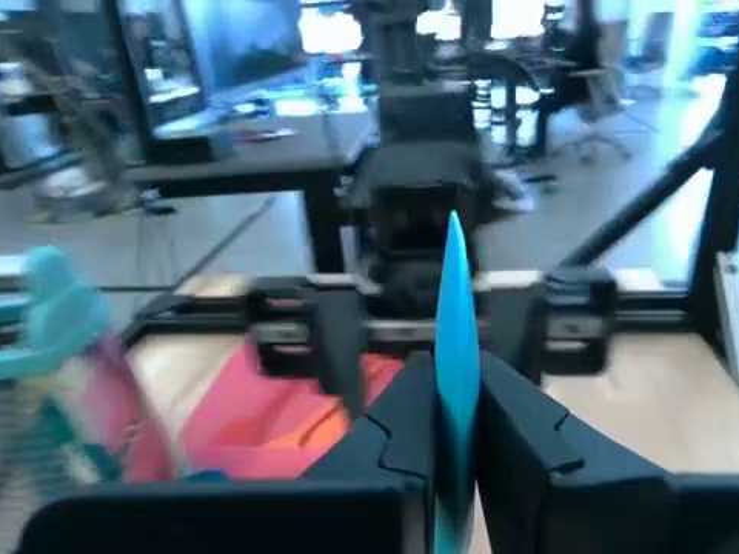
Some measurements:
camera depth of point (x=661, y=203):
514 millimeters
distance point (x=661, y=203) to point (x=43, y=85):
4639 millimeters
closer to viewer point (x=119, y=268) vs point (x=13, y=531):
point (x=13, y=531)
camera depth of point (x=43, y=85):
3941 millimeters
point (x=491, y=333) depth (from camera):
215 millimeters
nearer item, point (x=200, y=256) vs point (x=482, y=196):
point (x=482, y=196)
